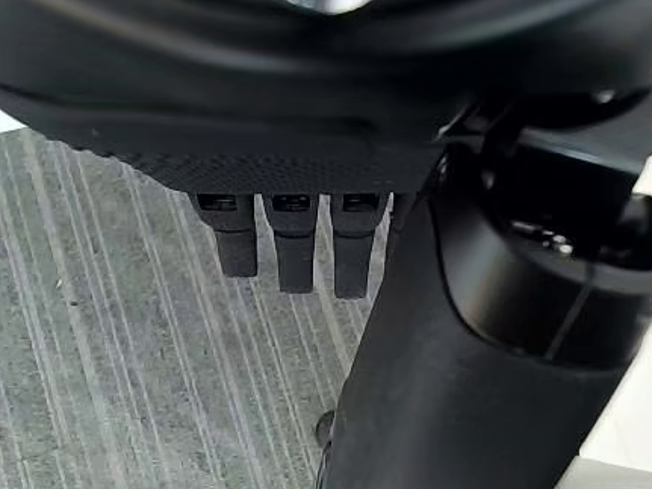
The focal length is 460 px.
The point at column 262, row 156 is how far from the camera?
3.0 inches
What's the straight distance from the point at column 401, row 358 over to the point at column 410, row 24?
1.8 inches
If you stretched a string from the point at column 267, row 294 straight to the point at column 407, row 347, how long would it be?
22.5 inches
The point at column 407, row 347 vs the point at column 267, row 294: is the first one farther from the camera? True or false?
false
